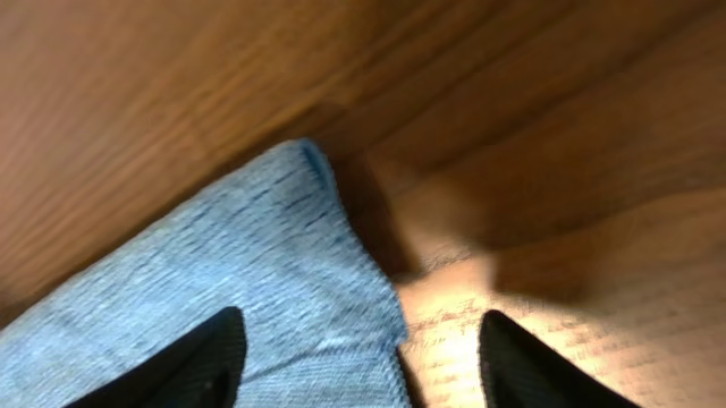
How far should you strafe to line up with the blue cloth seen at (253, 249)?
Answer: left by 0.036 m
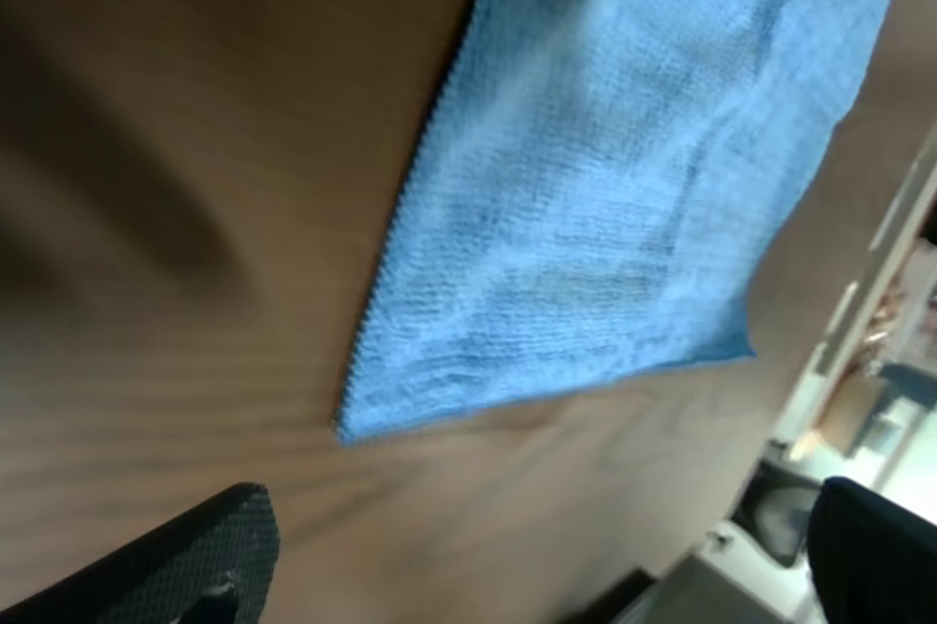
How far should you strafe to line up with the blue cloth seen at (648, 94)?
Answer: right by 0.039 m
